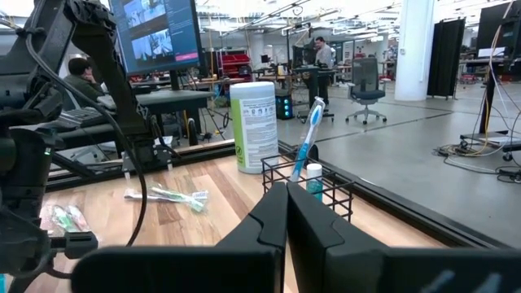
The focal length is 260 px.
### Which direction, left or right, would the bottle @ column 313, row 184 travel in this view if relocated farther from the gripper on the same side?
right

### If the toothbrush @ column 317, row 112 were reflected across the gripper in the camera view, which side of the gripper would it end up on, left or right?
left

